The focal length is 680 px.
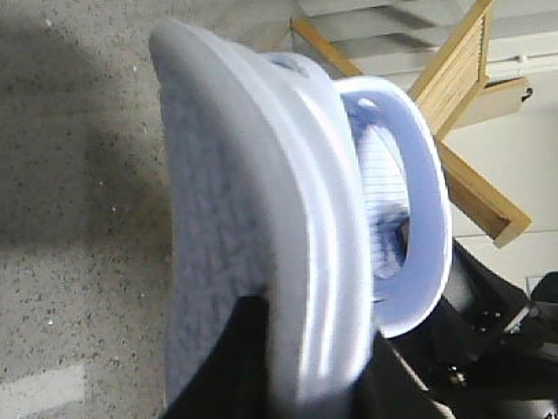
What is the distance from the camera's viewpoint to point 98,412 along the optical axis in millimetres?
370

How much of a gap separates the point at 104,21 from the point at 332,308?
0.34 metres

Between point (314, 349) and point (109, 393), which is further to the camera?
point (109, 393)

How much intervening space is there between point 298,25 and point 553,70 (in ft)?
2.68

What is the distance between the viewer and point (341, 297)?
0.10 meters

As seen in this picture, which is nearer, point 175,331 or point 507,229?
point 175,331

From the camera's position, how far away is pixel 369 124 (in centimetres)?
25.9

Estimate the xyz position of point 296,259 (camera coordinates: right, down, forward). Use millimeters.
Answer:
(3, 7, 100)

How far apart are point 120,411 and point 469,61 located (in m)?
0.84

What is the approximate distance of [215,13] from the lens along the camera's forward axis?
0.60 m

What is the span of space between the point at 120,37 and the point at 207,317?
0.32 m

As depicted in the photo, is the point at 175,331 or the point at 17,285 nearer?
the point at 175,331

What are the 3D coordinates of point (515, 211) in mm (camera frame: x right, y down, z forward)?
(297, 2, 846)

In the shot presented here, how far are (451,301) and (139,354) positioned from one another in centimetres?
18.9

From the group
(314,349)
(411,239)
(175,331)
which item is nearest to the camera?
(314,349)

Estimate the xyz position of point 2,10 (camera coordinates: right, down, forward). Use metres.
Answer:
(-0.124, -0.090, 0.307)

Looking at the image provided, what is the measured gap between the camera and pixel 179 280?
0.15 metres

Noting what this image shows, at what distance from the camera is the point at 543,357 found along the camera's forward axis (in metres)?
0.35

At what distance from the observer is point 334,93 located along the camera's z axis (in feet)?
0.47

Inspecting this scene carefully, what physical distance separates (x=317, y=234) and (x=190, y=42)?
48mm

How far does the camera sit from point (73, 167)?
35.7 cm

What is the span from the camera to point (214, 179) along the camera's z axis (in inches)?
5.14

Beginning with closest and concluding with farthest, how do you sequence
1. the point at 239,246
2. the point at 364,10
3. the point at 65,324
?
the point at 239,246 < the point at 65,324 < the point at 364,10
